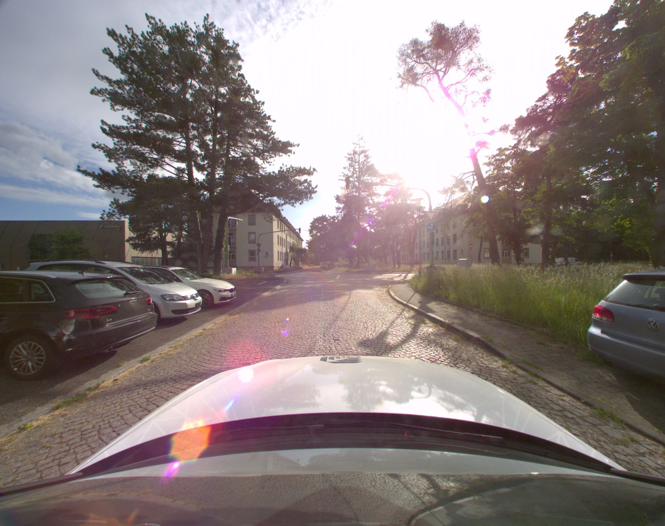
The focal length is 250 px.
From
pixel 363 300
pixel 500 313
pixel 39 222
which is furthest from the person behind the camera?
pixel 39 222

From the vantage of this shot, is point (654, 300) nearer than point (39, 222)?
Yes

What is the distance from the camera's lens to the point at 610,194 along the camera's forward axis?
611 inches

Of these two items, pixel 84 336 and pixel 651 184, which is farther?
pixel 651 184

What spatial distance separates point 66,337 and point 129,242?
165 ft

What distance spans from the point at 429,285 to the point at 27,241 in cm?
7270

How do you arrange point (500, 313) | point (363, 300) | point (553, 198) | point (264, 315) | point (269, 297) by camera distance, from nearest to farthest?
point (500, 313), point (264, 315), point (363, 300), point (269, 297), point (553, 198)

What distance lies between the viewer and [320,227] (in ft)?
193

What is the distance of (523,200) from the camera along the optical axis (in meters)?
27.6

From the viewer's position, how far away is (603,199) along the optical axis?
15832 mm

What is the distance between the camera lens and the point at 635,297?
300 centimetres

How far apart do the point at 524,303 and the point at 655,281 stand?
2.75 metres

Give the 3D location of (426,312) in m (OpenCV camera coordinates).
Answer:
(2.64, 1.48, 7.33)

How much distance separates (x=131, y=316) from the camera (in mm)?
4140

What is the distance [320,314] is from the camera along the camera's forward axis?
7457mm

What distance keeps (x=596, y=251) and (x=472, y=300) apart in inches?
3347

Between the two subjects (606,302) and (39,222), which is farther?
(39,222)

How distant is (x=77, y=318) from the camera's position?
3.54 meters

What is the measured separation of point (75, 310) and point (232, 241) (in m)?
54.6

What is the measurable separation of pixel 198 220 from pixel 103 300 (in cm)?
2010

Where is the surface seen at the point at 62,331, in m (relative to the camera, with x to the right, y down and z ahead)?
(-3.80, 0.96, 3.44)

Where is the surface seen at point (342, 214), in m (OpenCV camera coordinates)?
(0.97, -8.79, 46.79)

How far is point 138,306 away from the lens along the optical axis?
4.44 m
